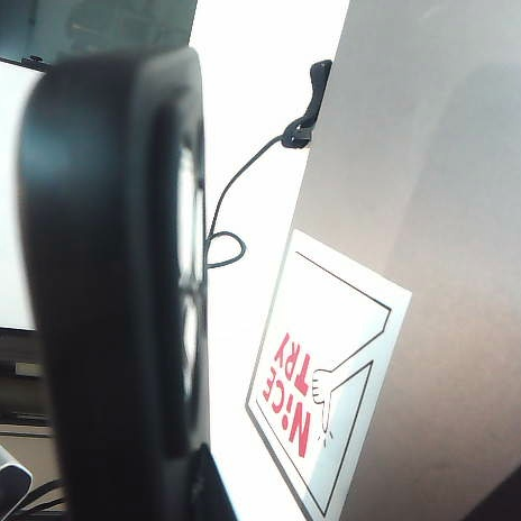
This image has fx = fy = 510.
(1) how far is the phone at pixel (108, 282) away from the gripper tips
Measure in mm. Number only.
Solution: 51
